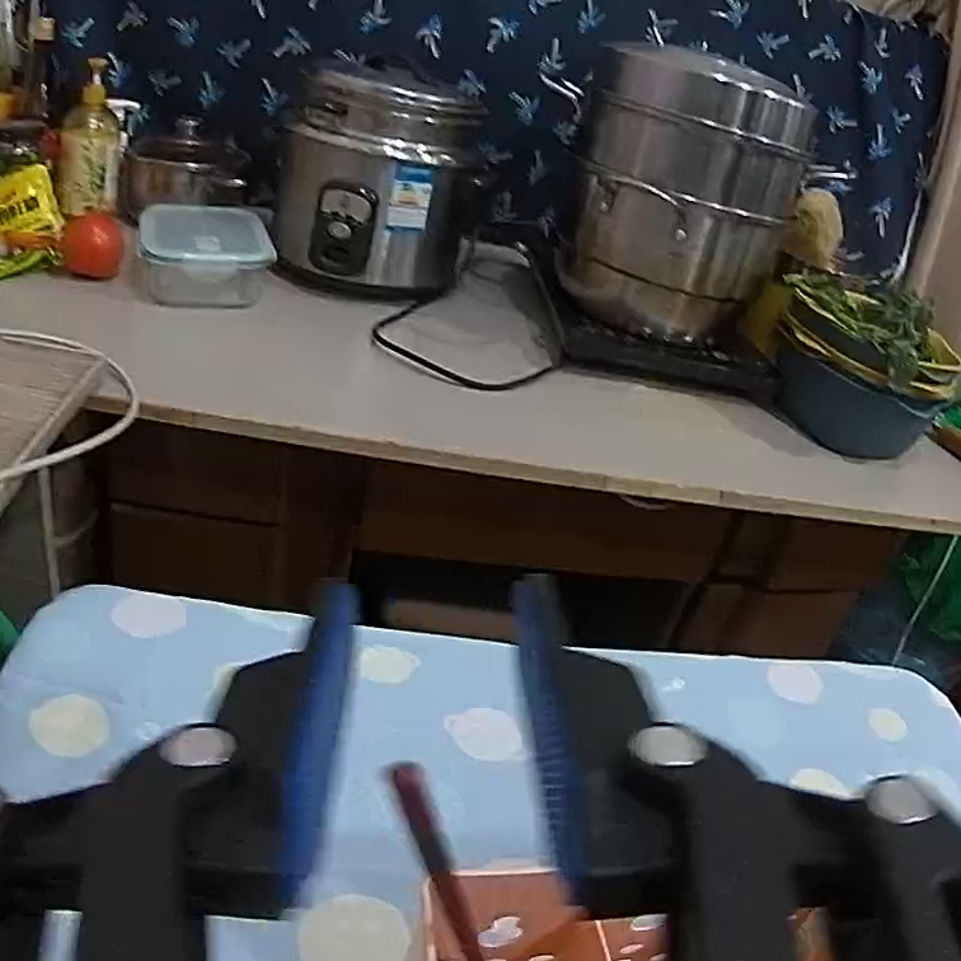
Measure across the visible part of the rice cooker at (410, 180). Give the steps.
Real span ≈ 24.3 cm
Edge pixels: (280, 169), (482, 187)
Span in pixels = √((482 - 280)² + (187 - 169)²) = 203 px
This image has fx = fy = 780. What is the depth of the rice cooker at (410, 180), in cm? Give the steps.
Distance from the camera = focal length · real span / span in pixels = 780 · 24.3 / 203 = 93.4 cm
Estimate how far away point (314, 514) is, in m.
0.834
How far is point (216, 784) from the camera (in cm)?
7.4
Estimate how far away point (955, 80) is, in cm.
95.6
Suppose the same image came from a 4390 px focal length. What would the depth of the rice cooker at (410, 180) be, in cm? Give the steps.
Distance from the camera = focal length · real span / span in pixels = 4390 · 24.3 / 203 = 525.5 cm
